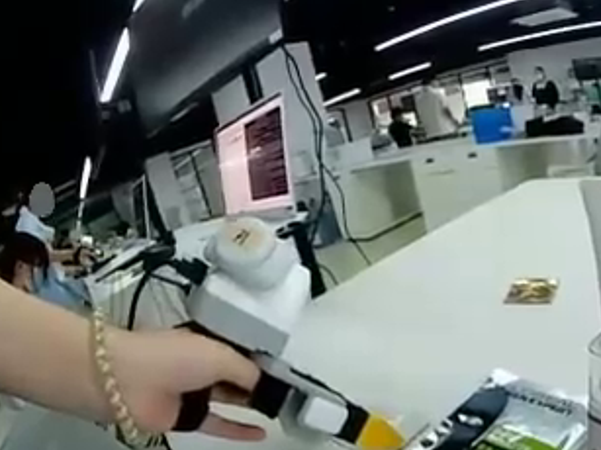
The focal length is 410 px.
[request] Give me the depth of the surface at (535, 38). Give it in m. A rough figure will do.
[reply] 4.7
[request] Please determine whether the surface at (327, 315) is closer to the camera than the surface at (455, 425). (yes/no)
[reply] no
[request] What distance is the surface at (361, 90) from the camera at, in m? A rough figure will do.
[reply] 5.6
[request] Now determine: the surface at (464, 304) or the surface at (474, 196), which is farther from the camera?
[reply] surface at (474, 196)
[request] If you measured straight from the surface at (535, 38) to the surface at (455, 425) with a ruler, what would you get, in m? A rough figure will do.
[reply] 6.1
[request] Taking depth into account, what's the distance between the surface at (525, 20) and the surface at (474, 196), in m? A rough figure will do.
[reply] 3.8
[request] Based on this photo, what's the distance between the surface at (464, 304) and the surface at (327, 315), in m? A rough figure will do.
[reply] 0.2
